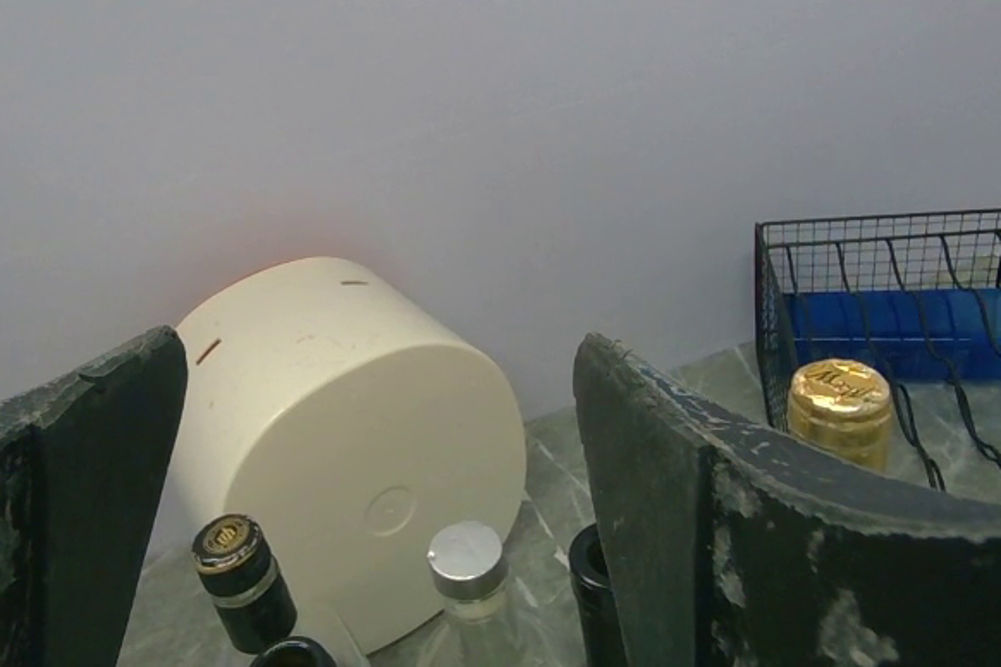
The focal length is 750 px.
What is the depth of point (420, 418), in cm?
47.5
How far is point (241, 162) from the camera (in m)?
0.580
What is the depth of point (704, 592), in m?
0.085
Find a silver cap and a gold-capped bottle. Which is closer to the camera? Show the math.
Silver cap: at (466, 559), depth ≈ 31.4 cm
Gold-capped bottle: at (841, 413), depth ≈ 22.5 cm
Depths: 22.5 < 31.4
Closer: gold-capped bottle
